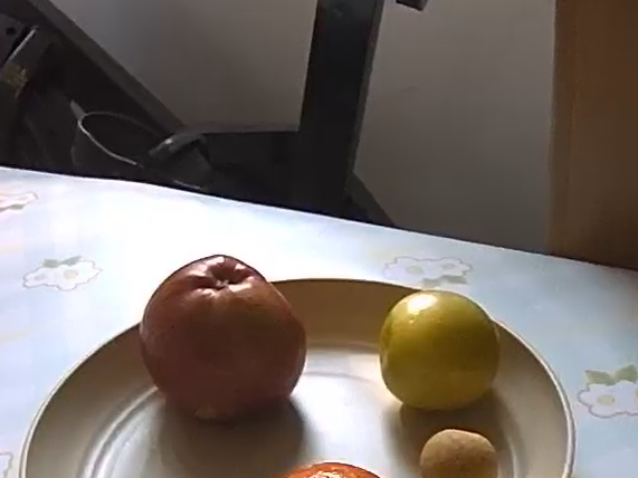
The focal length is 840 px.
Knock the yellow fruit at <437, 342> into the red apple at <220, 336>: which way does the red apple go on camera, left or right?
A: right
B: left

B

Hauling the red apple over to the yellow fruit at <437, 342>, which side of the red apple is the leading side, left or right?
A: right
B: left

A

